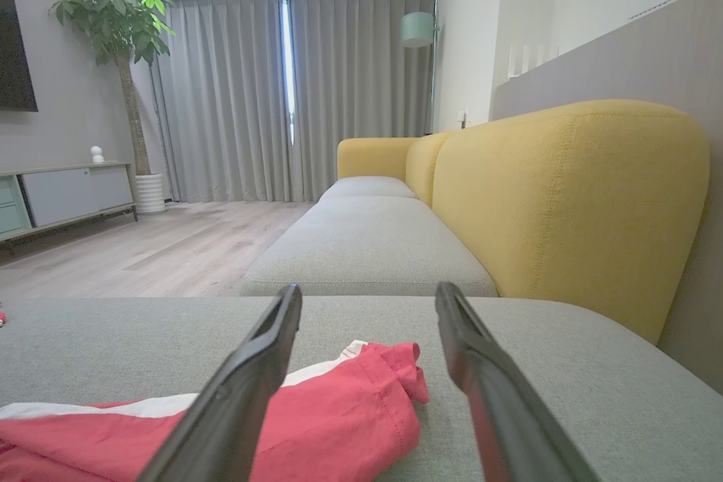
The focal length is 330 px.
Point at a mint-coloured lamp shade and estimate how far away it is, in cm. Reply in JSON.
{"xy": [418, 30], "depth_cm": 275.6}
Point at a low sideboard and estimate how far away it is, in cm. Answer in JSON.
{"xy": [35, 201], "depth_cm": 190.0}
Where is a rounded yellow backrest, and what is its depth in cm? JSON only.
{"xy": [572, 201], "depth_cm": 56.5}
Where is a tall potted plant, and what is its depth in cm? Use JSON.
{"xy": [122, 40], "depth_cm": 264.6}
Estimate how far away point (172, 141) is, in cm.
355.8
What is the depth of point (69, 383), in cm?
30.3
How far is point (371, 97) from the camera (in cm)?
341.0
